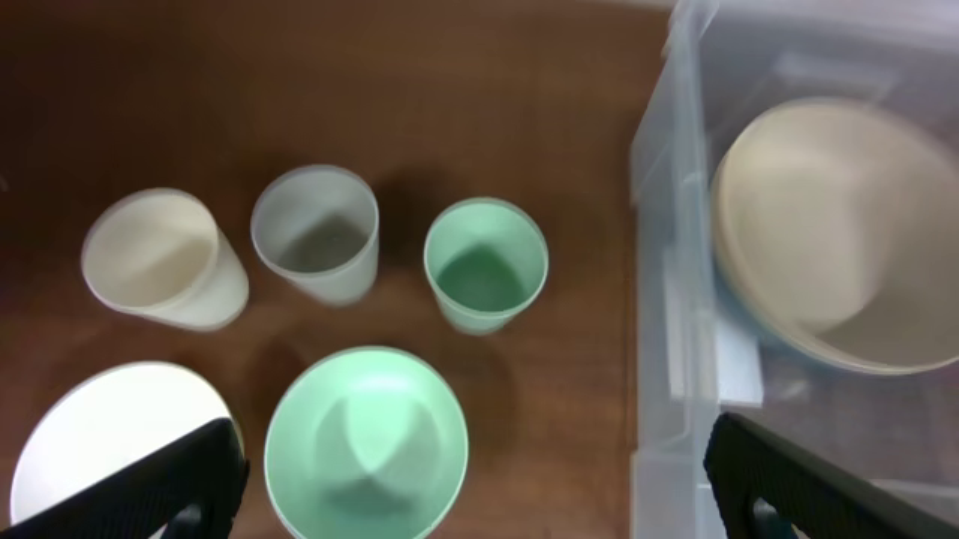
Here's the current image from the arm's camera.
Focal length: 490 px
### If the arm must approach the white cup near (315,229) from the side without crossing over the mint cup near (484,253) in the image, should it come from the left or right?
left

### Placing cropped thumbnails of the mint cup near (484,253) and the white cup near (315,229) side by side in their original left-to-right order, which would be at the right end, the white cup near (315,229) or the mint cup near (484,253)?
the mint cup

